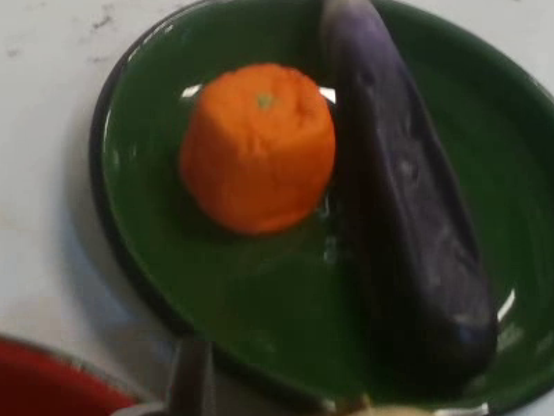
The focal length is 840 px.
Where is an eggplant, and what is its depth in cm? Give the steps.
Location: (406, 215)
Endpoints: (338, 193), (449, 164)
Size in the image = sqrt((449 - 338)^2 + (193 - 164)^2) = 115 px
Real size: about 4.8 cm
Distance from the camera = focal length * real size / size in the image = 840 * 4.8 / 115 = 35.1 cm
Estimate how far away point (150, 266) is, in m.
0.301
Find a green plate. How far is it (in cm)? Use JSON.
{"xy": [273, 298], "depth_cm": 33.4}
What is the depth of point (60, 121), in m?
0.370
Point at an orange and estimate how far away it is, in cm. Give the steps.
Location: (258, 149)
Endpoints: (231, 229), (288, 69)
Size in the image = sqrt((288 - 231)^2 + (229 - 69)^2) = 170 px
Real size: about 7.0 cm
Distance from the camera = focal length * real size / size in the image = 840 * 7.0 / 170 = 34.6 cm
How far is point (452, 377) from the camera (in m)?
0.302
